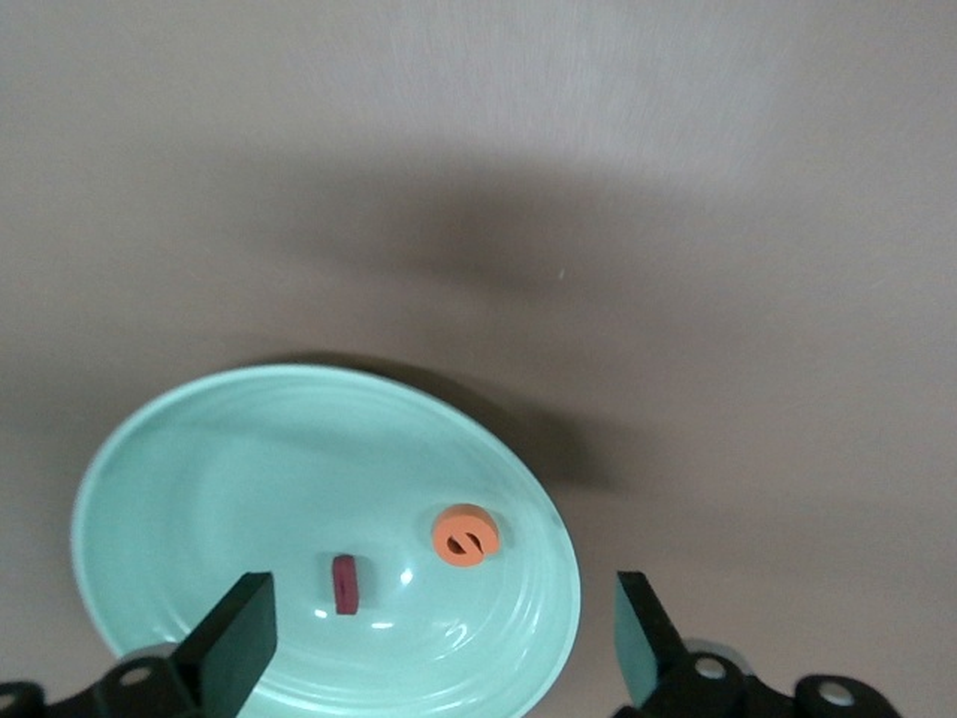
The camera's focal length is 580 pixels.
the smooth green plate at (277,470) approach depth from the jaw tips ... 0.06m
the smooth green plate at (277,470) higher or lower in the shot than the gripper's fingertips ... Higher
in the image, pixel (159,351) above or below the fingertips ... Above
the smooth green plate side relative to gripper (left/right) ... Left
